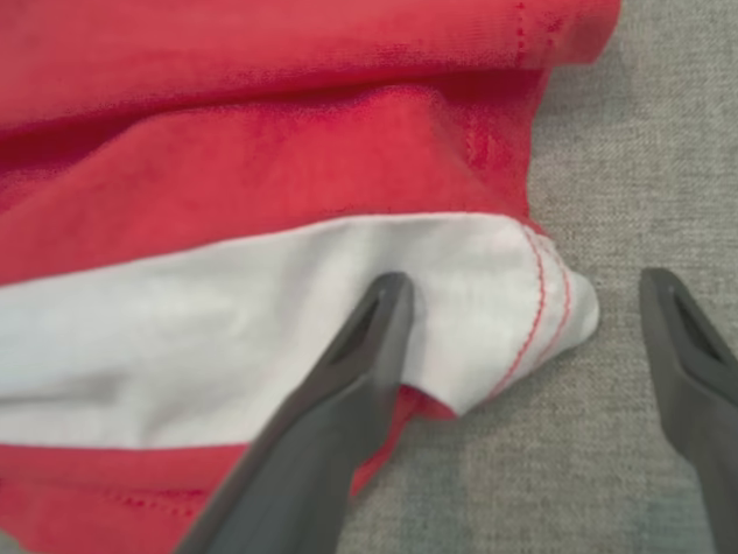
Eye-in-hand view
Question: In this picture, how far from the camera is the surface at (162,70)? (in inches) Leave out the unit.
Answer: 4.2

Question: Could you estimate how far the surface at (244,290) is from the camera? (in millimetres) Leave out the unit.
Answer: 104

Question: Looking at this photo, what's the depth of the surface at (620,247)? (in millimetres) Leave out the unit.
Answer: 110

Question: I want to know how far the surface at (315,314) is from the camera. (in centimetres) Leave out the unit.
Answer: 10.4

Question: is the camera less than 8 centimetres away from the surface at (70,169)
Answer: No

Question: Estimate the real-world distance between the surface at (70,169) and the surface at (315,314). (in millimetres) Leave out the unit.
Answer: 52

